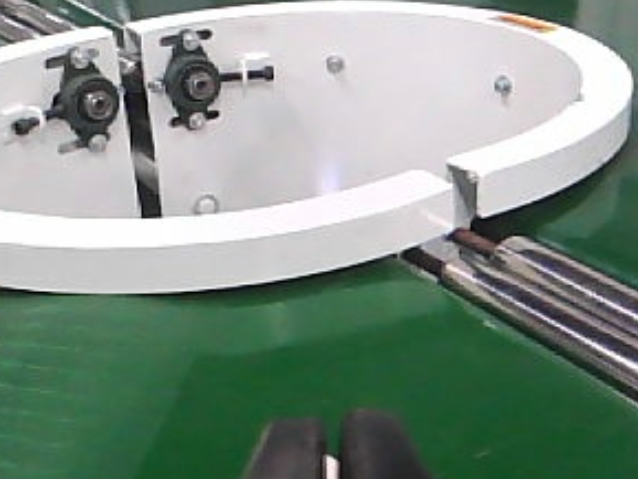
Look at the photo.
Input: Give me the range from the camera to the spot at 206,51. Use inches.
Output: approximately 45.3 in
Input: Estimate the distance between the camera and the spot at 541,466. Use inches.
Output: approximately 19.4 in
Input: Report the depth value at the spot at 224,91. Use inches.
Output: approximately 45.9 in
